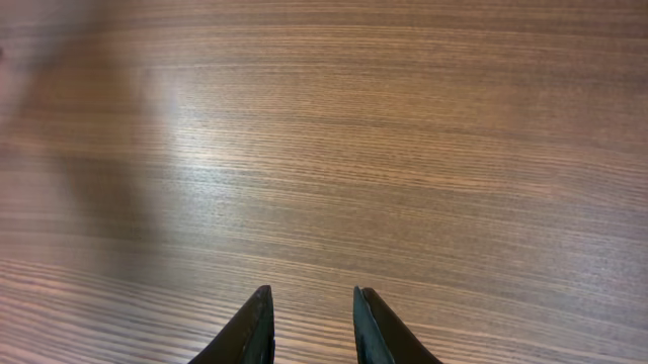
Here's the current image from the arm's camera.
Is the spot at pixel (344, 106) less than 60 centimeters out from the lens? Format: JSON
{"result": true}

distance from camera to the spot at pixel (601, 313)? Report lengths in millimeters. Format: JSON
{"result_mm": 263}

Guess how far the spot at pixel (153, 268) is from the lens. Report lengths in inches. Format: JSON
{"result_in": 12.8}

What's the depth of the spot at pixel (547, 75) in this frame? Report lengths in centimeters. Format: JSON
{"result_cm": 28.9}

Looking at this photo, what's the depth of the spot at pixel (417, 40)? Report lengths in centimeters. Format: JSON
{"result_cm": 31.0}

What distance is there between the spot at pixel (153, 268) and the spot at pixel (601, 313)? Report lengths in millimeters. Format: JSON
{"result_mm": 399}

